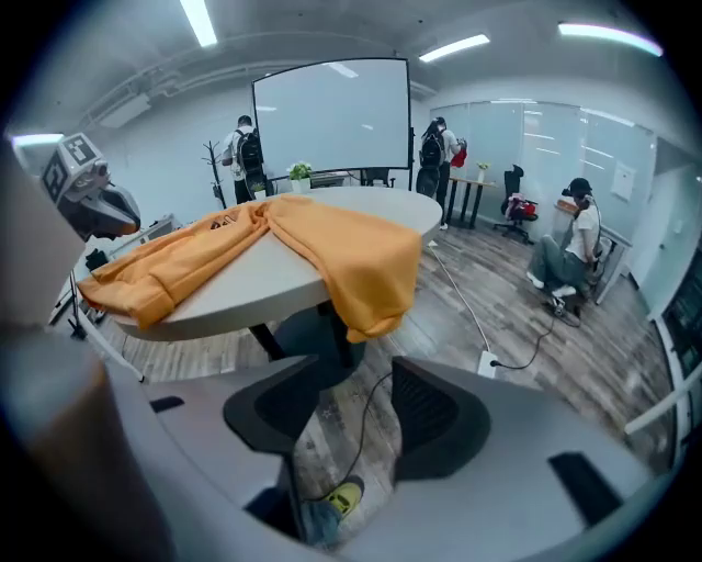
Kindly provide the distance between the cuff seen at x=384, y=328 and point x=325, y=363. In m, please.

About 0.762 metres, straight-line.

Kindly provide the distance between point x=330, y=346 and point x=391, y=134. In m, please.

About 1.504 metres, straight-line.

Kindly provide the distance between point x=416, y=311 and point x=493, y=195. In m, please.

About 3.041 metres, straight-line.

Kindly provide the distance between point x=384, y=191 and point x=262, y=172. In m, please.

About 1.188 metres, straight-line.

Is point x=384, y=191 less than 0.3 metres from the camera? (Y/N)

N.

